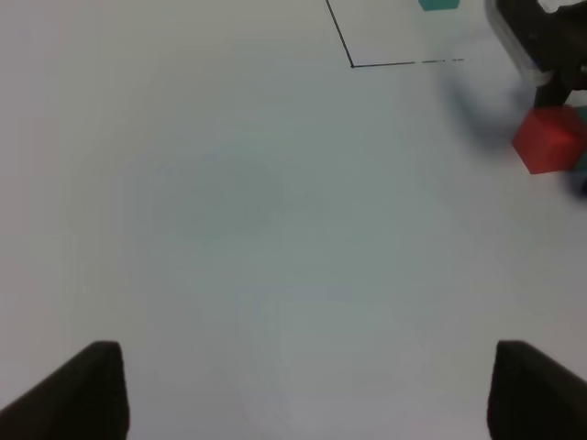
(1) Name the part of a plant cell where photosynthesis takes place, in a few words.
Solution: The chloroplast.
(2) Depth ordering question: the surface at x=221, y=335 in front of the surface at x=127, y=175 relative to the camera? True or false?
Solution: true
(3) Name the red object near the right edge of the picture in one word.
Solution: Cube
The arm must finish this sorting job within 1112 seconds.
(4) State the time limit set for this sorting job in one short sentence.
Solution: The time limit is 1112 seconds.
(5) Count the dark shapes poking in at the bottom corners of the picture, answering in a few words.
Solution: Two dark shapes.
(6) Estimate the real-world distance between the surface at x=36, y=99 and the surface at x=221, y=335. Roughly is fine.
Solution: 220 millimetres
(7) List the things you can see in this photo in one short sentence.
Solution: A red cube, teal blocks, a black object at the upper right, thin black lines and dark gripper tips are visible on a pale surface.
(8) What is the depth value of the red cube @ x=548, y=138? Roughly is fine.
Solution: 377 millimetres
